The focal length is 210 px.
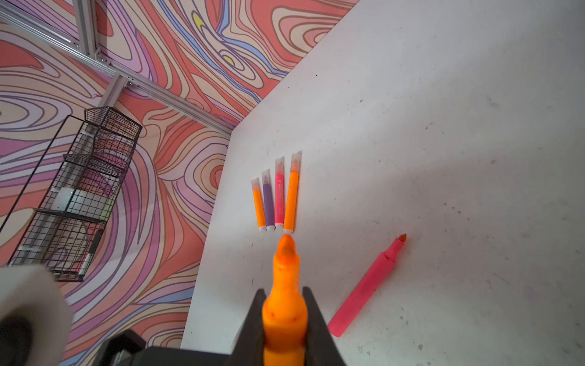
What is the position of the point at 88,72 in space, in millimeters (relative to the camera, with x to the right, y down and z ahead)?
(-575, -309, 615)

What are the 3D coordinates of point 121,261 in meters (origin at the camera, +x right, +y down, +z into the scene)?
(-0.442, 0.205, 0.570)

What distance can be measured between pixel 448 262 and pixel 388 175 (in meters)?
0.093

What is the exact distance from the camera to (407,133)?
22.2cm

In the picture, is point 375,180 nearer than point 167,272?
Yes

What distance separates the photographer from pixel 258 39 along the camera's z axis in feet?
1.676

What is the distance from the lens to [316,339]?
6.1cm

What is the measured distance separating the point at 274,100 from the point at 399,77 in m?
0.357

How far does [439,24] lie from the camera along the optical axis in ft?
0.761

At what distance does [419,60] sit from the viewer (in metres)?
0.238

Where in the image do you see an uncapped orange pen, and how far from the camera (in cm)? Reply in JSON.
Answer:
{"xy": [285, 304], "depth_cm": 6.7}

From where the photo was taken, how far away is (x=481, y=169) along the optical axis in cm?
16.4

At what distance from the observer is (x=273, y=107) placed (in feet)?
1.784

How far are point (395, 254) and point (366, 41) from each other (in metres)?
0.304

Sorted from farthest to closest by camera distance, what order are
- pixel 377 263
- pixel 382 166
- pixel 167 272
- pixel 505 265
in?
1. pixel 167 272
2. pixel 382 166
3. pixel 377 263
4. pixel 505 265

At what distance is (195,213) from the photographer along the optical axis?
70.8 centimetres

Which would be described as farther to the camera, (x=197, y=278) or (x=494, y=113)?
(x=197, y=278)

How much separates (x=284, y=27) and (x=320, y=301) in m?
0.524

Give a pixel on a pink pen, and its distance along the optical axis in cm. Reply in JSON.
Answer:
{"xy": [367, 285], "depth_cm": 19.4}
